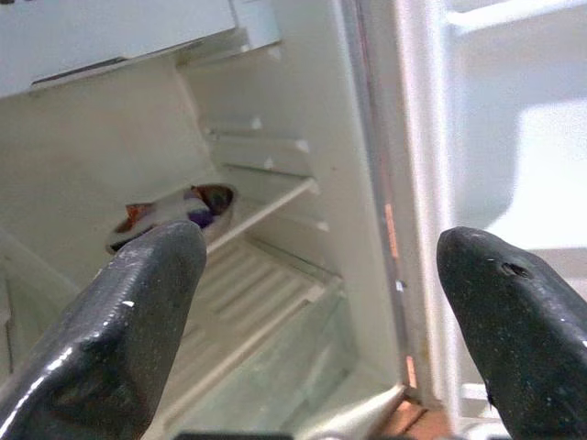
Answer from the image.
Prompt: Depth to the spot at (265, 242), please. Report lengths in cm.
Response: 69.5 cm

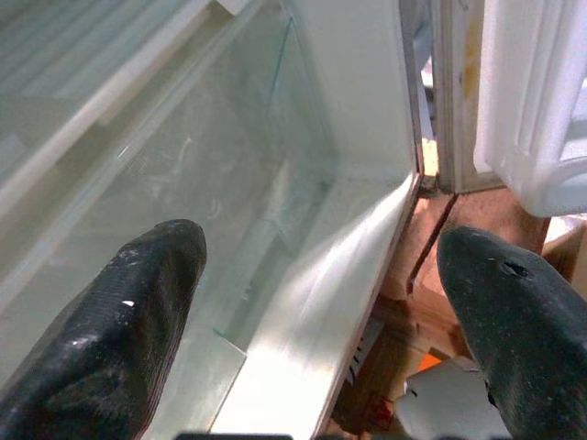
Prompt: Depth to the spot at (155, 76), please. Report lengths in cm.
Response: 19.8 cm

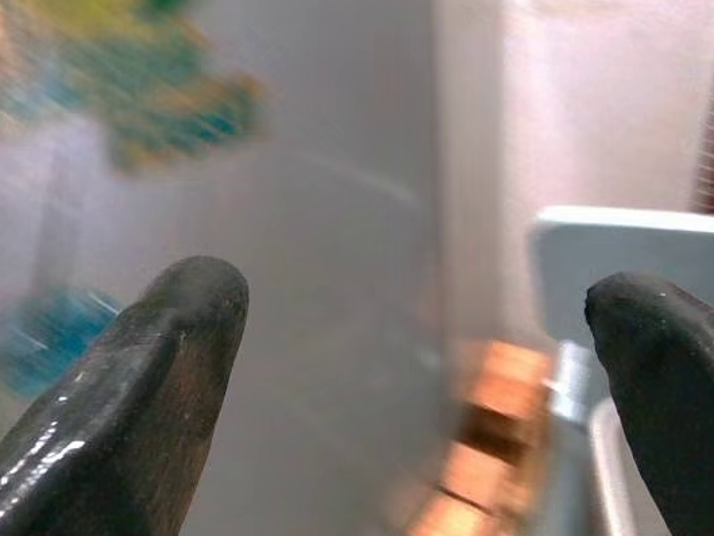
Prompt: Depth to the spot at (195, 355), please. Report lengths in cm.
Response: 7.5 cm

